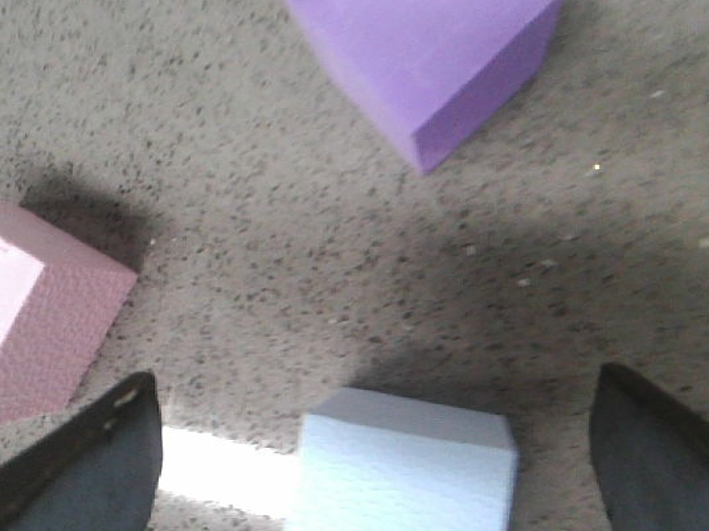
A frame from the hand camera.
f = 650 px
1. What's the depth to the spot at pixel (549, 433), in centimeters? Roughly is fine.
23 centimeters.
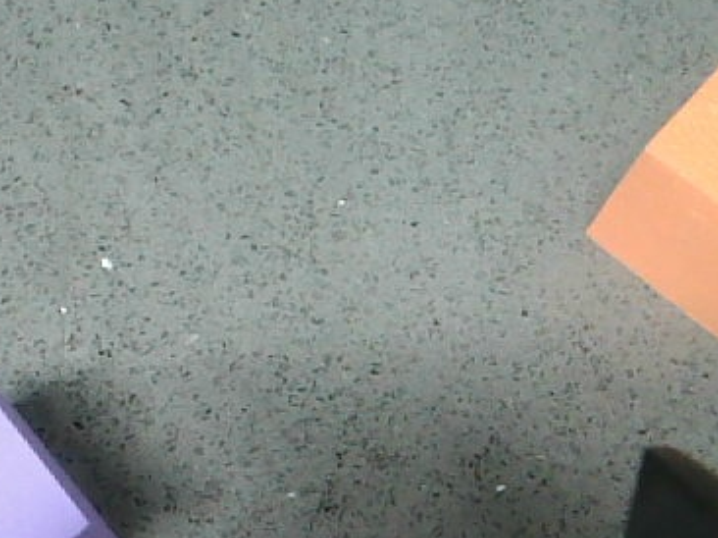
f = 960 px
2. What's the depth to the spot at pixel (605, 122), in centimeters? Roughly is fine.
36 centimeters.
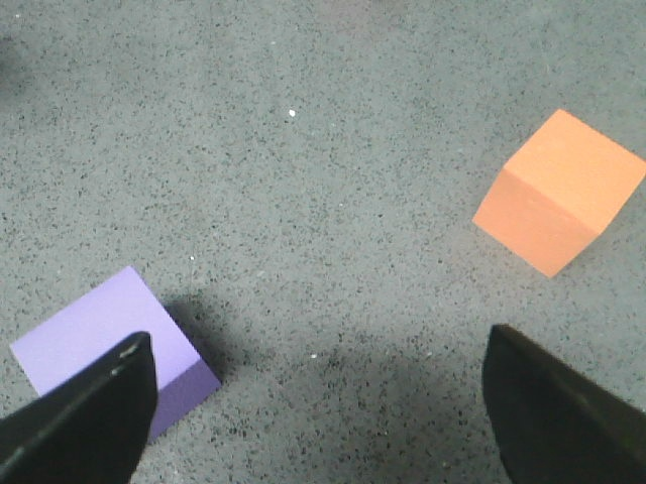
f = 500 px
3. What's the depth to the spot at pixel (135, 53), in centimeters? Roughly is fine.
39 centimeters.
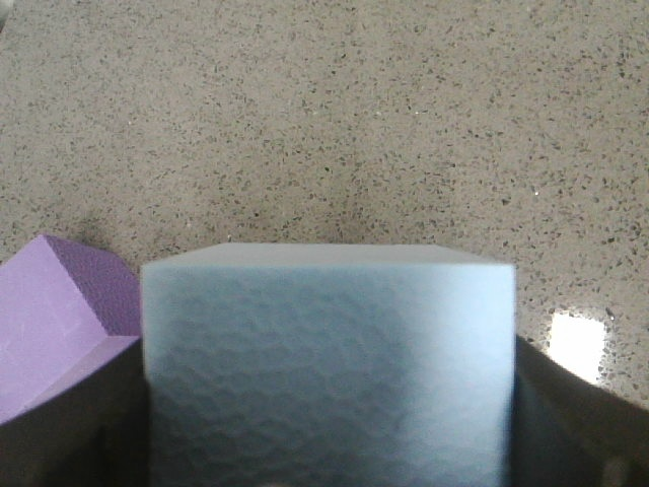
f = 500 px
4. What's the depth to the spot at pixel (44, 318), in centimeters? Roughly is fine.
21 centimeters.
